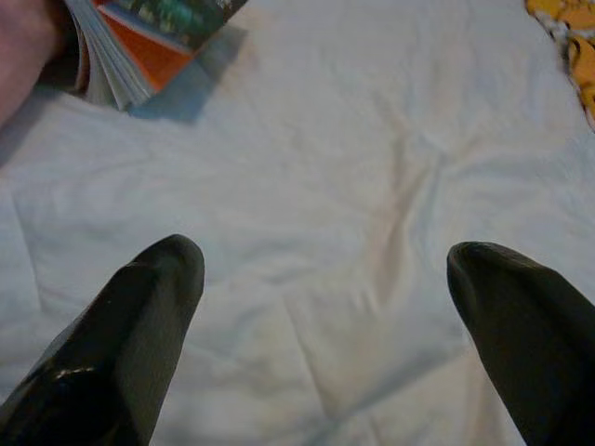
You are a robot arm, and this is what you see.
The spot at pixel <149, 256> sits 8.1 cm from the camera.
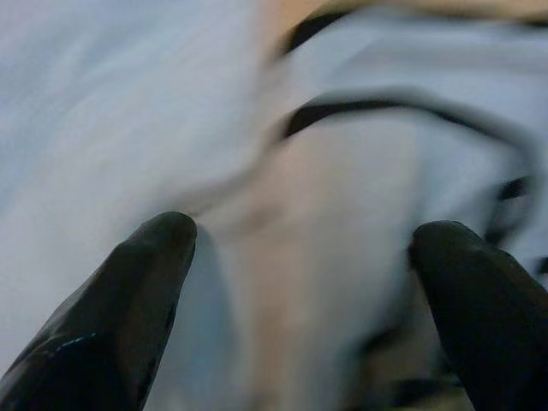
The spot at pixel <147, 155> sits 10.9 cm from the camera.
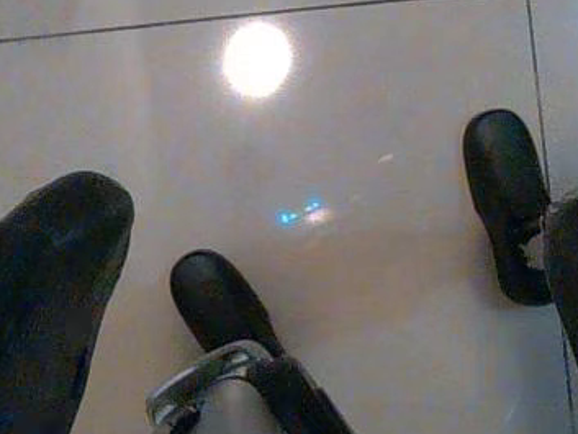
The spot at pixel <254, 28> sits 62.0 cm from the camera.
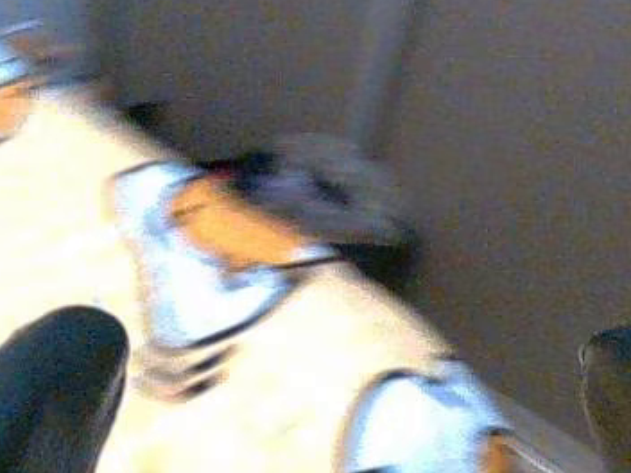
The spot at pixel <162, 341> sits 34.3 cm from the camera.
